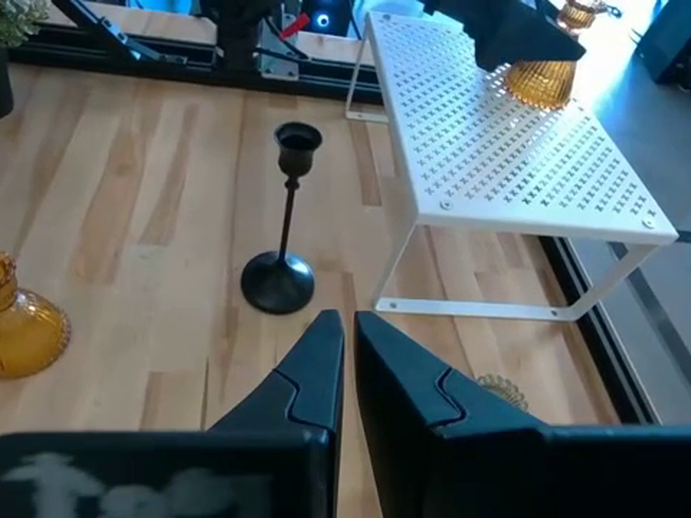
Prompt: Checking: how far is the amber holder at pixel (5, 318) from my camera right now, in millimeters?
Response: 311 millimeters

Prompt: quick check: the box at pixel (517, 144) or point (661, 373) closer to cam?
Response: the box at pixel (517, 144)

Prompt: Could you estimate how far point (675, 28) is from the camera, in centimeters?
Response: 292.0 centimeters

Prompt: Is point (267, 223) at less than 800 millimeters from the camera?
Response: yep

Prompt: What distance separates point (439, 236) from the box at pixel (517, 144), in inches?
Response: 5.4 inches

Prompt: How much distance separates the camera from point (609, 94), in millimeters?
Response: 2819 millimeters

